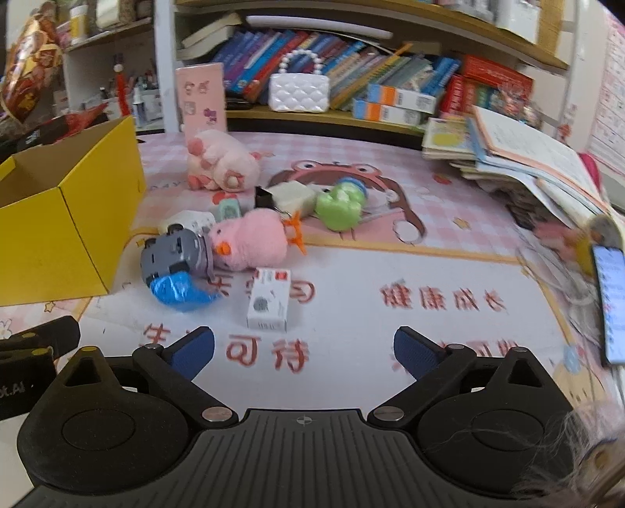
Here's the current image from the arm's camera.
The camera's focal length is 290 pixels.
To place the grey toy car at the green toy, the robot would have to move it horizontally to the right in the image.
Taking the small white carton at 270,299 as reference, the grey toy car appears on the left side in the photo.
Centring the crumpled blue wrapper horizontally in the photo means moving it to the right.
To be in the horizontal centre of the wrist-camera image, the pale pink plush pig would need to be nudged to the right.
